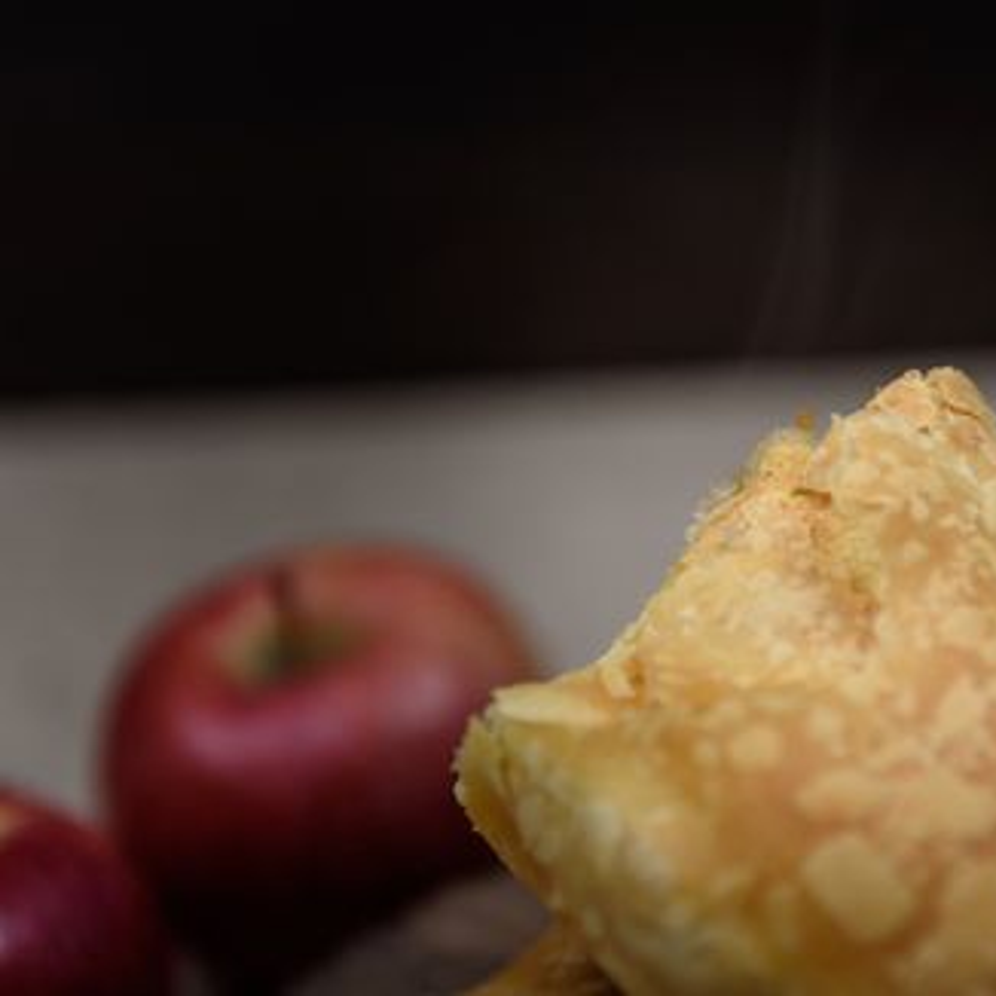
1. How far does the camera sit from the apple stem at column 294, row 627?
I'd estimate 58.9cm.
